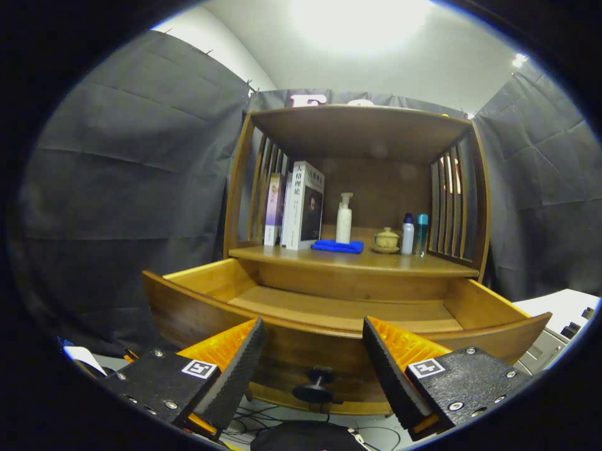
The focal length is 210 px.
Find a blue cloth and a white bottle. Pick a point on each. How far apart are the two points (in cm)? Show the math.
Blue cloth: pixel (325, 245), depth ≈ 57.6 cm
White bottle: pixel (345, 213), depth ≈ 60.7 cm
Gap across the image ≈ 12.2 cm
Depth gap = 60.7 - 57.6 = 3.1 cm
Distance = √(gap across the image² + depth gap²) = √(12.2² + 3.1²) = 12.6 cm
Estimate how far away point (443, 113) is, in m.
1.19
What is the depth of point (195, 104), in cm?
79.5
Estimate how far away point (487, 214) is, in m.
0.29
